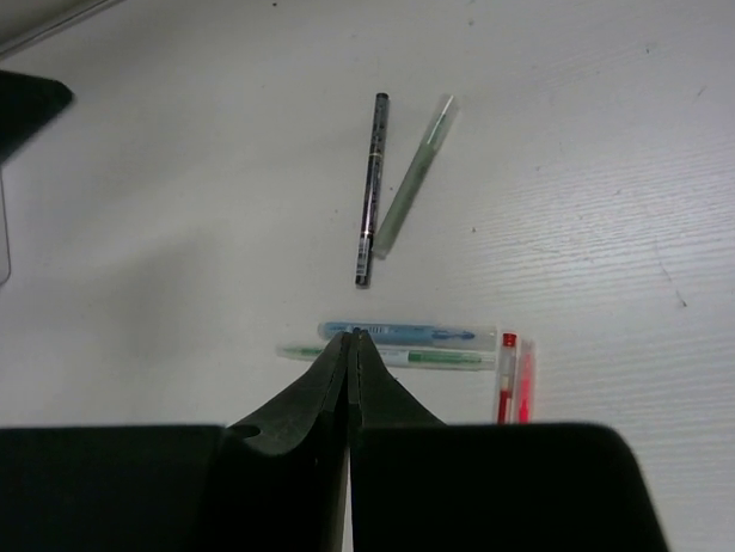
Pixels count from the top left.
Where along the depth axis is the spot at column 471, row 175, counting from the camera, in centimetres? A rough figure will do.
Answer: About 31 cm
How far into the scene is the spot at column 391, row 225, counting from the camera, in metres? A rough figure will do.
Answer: About 0.32 m
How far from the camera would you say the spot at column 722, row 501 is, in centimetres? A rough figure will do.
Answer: About 23 cm
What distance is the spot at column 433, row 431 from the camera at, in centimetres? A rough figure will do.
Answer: About 3 cm
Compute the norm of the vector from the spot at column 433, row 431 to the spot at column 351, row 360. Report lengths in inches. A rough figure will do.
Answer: About 3 in
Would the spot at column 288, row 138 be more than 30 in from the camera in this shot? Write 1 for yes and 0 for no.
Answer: 0
